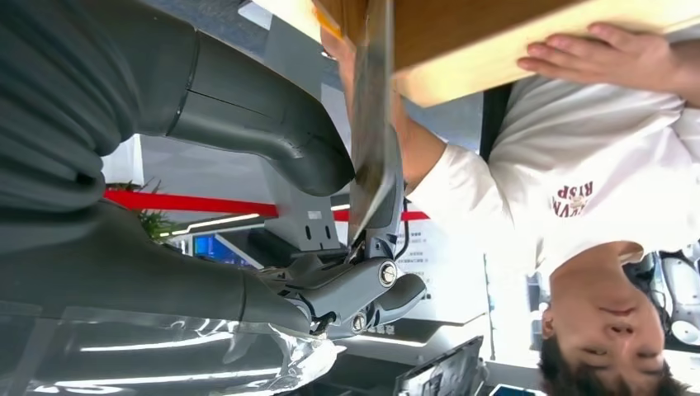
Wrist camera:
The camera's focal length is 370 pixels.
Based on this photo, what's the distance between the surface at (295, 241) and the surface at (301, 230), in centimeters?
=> 4.7 cm.
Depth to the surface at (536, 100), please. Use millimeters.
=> 740 mm.
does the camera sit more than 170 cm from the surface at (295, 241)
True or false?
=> False.
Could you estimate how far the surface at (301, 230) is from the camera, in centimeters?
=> 134.6 cm.
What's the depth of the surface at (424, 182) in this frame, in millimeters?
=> 646 mm.
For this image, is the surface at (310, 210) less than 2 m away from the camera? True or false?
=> True.
